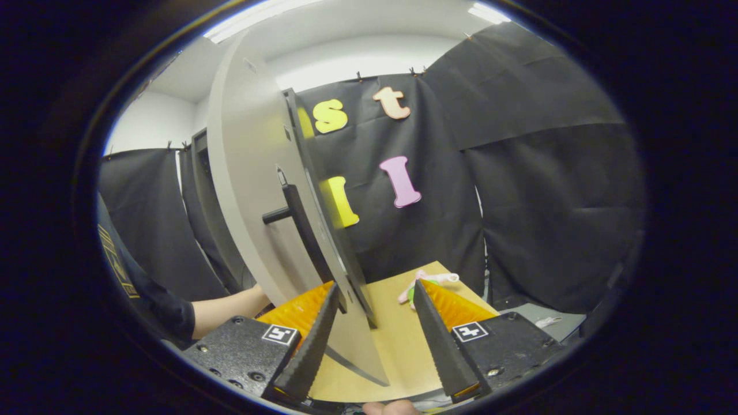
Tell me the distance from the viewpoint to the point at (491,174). ~31.3 in
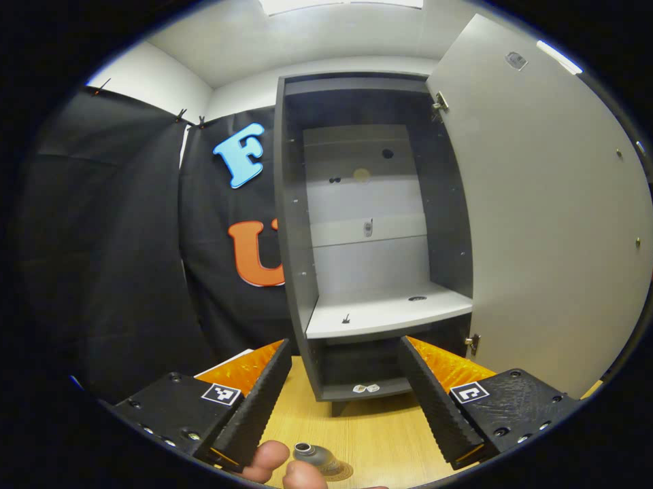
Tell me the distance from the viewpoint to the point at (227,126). ~32.0 in
